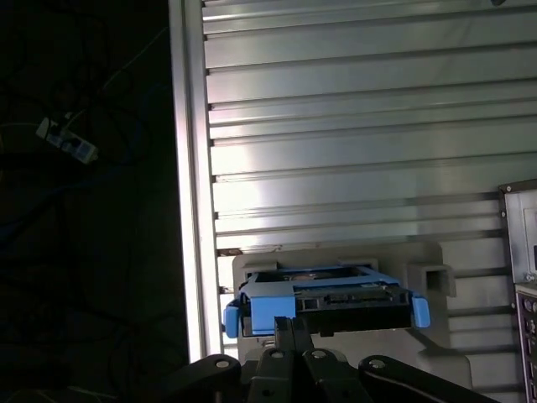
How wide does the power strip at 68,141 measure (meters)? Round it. It's about 0.08 meters across.
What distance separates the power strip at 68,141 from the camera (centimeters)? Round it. It's 119 centimeters away.
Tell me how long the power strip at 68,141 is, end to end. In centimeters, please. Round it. Approximately 25 centimeters.
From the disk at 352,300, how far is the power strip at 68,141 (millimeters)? Estimated: 1291 millimeters.
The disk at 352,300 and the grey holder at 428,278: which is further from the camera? That's the grey holder.
